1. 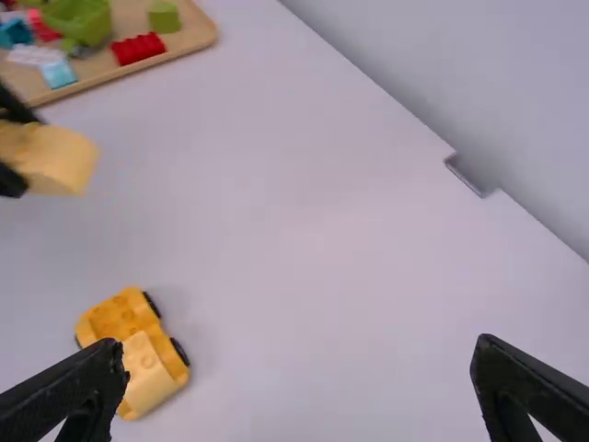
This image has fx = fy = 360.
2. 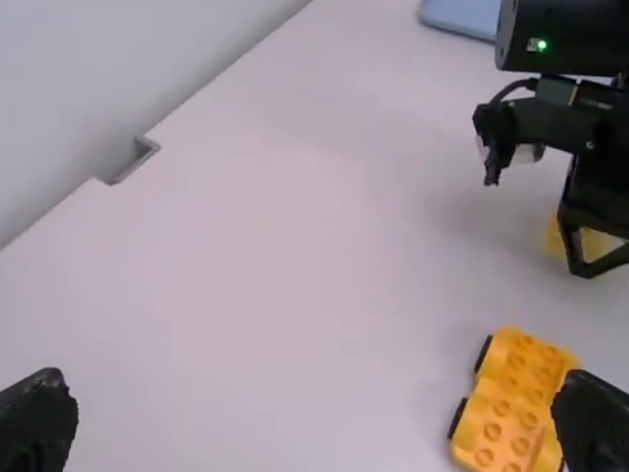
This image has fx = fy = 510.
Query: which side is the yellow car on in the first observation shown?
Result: left
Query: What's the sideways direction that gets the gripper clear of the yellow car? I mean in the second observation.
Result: left
